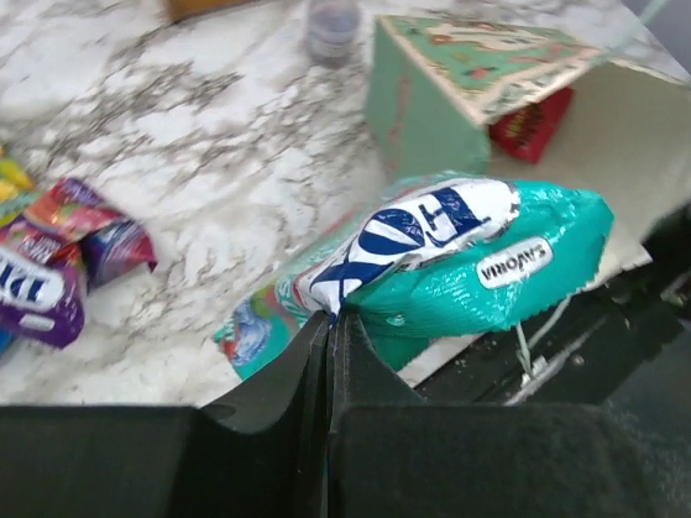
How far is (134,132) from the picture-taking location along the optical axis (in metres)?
0.492

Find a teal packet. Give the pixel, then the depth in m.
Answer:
(476, 272), 0.127 m

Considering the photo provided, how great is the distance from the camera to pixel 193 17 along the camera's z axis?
21.57 inches

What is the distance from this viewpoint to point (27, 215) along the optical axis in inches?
16.49

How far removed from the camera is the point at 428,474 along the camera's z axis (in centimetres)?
3.1

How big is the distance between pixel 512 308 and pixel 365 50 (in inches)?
20.50

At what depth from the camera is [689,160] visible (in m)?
0.357

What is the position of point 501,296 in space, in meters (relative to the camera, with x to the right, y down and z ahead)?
(0.041, 0.010, 0.125)

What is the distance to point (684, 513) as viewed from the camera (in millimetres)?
461

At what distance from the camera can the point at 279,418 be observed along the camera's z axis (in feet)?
0.224

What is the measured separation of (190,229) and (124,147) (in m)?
0.110

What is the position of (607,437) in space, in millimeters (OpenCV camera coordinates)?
(18, 12, 33)

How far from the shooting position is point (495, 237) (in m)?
0.127

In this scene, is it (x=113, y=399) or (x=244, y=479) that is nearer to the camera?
(x=244, y=479)

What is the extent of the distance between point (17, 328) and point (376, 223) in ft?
1.126

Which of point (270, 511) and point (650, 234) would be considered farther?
point (650, 234)

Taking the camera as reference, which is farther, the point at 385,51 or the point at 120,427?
the point at 385,51

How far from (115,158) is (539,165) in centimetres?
43.9
